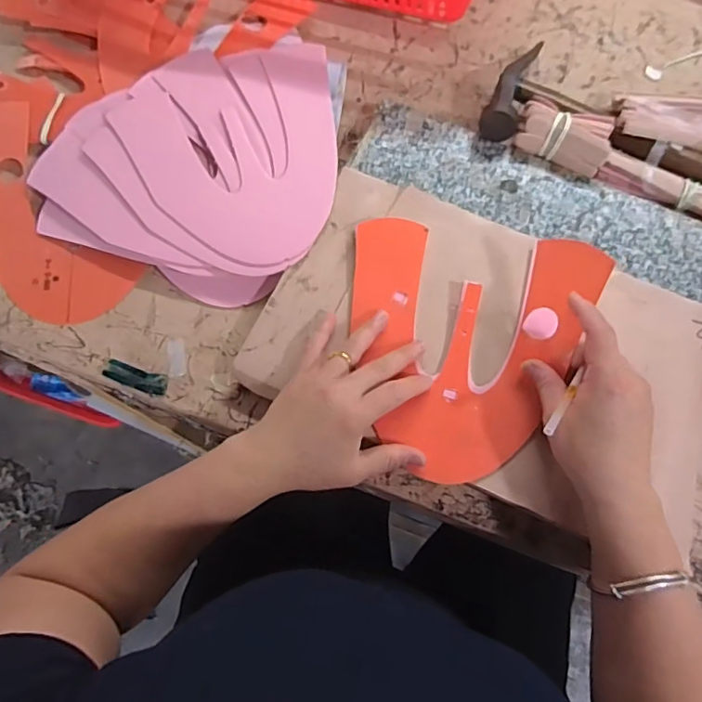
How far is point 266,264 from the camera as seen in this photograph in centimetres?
46.3

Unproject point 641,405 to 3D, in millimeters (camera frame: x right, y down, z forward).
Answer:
(193, 36, 357)

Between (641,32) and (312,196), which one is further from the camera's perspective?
(641,32)

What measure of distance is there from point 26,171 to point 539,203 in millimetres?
470

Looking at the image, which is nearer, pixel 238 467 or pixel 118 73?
pixel 238 467

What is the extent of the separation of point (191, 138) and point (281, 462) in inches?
12.14

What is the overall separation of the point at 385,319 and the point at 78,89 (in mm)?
383

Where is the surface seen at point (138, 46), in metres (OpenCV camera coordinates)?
(-0.208, -0.298, 0.527)

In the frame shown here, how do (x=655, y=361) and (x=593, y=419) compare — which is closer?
(x=593, y=419)

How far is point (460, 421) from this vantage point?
0.418 metres

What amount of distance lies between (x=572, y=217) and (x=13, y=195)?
50.4cm

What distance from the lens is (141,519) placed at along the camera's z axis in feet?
1.212

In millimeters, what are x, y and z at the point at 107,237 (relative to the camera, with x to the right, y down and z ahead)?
(-216, -101, 476)

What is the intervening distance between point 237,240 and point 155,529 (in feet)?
0.794

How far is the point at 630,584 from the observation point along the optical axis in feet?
1.115

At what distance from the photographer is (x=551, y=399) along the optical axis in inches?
15.40

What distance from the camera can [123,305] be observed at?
1.534 feet

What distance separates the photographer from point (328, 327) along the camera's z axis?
1.423 feet

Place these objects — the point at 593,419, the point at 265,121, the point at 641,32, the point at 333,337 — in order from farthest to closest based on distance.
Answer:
the point at 641,32 → the point at 265,121 → the point at 333,337 → the point at 593,419

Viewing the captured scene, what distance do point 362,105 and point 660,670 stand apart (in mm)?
517

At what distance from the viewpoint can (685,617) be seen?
33.5cm

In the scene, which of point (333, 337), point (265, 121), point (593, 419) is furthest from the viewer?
point (265, 121)

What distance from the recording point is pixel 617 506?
343 millimetres
